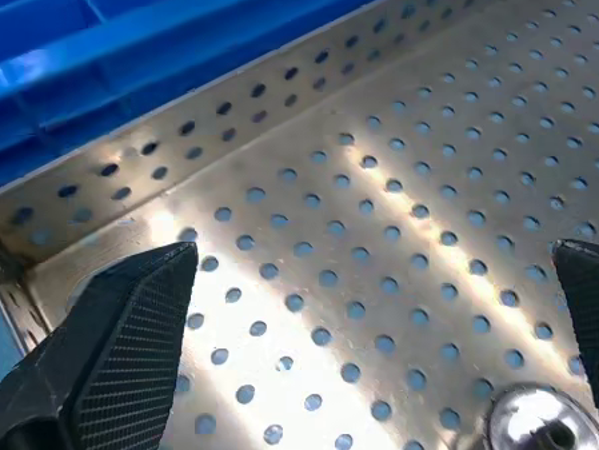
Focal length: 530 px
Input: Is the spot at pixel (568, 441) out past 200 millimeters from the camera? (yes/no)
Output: no
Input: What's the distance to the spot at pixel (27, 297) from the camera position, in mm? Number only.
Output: 192
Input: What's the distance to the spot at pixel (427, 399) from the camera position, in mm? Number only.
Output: 188
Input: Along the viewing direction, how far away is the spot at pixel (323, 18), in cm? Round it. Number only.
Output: 23
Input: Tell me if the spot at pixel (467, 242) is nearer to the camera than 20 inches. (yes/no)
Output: yes
